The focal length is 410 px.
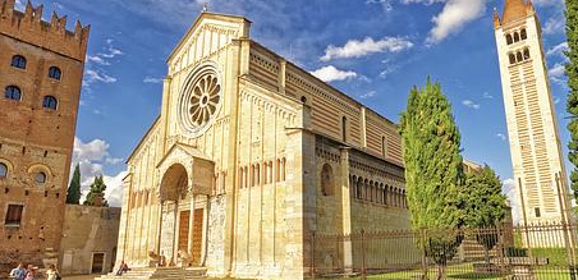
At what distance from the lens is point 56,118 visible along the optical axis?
33.4m

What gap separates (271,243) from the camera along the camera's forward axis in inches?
775

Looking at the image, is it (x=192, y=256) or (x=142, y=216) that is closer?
(x=192, y=256)

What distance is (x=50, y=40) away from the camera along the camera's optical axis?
113 feet

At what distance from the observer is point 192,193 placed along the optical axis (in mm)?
22673

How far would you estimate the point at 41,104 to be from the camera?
108ft

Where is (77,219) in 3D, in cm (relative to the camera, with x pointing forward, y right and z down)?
(3310, -1603, 603)

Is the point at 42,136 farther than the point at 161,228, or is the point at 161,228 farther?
the point at 42,136

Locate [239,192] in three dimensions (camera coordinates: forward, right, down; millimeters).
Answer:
(22037, -2534, 2758)

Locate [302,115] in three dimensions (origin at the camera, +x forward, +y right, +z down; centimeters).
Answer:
(1998, 70, -119)

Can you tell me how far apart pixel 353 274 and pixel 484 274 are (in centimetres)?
628

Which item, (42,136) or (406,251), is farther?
(42,136)

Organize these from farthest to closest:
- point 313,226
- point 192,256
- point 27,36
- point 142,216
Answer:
point 27,36, point 142,216, point 192,256, point 313,226

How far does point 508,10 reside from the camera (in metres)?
40.0

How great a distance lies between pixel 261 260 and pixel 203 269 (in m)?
3.77

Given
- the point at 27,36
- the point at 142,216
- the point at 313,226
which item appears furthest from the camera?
the point at 27,36

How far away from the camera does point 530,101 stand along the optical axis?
112ft

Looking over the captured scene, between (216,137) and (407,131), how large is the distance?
1109 centimetres

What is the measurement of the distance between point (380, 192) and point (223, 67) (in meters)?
12.4

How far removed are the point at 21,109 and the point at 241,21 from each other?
18514mm

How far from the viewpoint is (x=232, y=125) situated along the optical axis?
23.0m

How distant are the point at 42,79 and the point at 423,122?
1151 inches

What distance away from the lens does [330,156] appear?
2184cm
